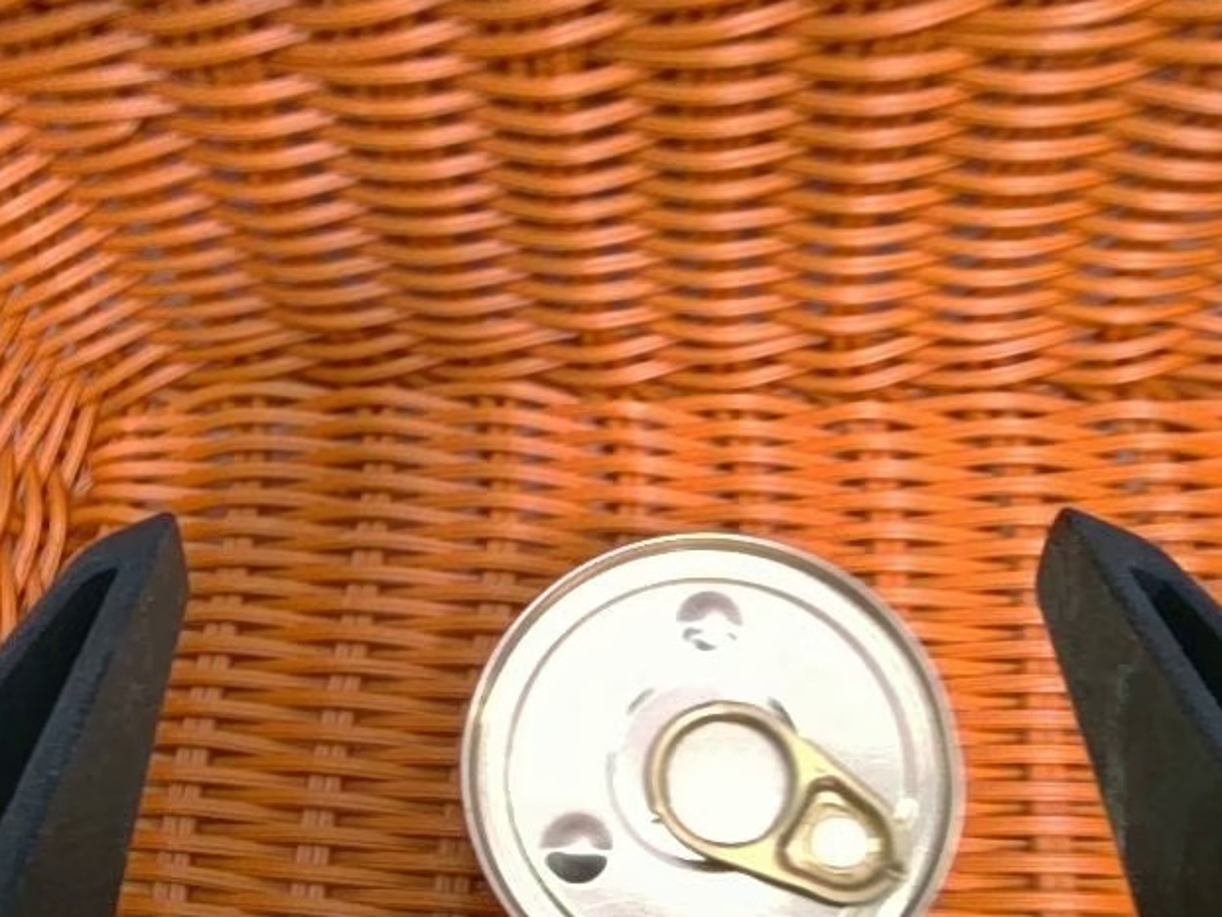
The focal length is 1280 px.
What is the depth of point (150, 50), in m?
0.203
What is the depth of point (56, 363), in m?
0.252
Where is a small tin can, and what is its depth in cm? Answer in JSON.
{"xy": [710, 752], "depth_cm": 18.8}
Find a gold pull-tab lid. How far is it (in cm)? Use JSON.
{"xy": [824, 850], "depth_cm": 18.3}
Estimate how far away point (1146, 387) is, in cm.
24.6
